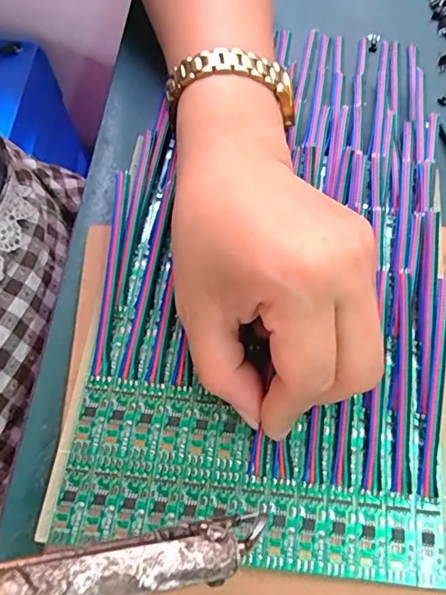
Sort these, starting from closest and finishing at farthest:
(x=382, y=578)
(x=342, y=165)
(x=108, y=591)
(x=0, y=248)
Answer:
(x=108, y=591)
(x=382, y=578)
(x=342, y=165)
(x=0, y=248)

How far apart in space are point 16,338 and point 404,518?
0.228m

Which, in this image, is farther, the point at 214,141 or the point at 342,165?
the point at 342,165

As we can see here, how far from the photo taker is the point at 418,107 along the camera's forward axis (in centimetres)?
26.5

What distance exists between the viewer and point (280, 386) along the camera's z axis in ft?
0.593

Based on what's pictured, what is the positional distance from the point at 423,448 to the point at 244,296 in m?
0.109

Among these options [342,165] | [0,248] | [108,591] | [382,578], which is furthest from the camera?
[0,248]

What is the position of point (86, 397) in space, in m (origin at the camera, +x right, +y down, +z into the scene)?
(-0.059, 0.042, 0.222)

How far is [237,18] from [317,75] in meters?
0.075

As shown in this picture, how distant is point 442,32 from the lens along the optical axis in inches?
11.55

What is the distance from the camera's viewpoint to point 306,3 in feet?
0.990

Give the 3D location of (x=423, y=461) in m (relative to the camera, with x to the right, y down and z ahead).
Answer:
(0.086, 0.069, 0.211)

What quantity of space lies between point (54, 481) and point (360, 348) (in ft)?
0.440

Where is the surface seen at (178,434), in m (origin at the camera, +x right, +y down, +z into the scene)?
(-0.019, 0.057, 0.216)

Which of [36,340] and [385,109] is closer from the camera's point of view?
[385,109]

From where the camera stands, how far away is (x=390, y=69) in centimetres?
28.2

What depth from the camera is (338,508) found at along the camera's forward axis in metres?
0.205

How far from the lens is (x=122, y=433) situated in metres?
0.217

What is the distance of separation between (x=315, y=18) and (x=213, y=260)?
213 mm

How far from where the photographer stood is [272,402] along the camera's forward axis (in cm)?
19.1

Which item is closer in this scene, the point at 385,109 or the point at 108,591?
the point at 108,591

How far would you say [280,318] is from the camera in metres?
0.165

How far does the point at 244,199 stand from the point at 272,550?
0.450ft
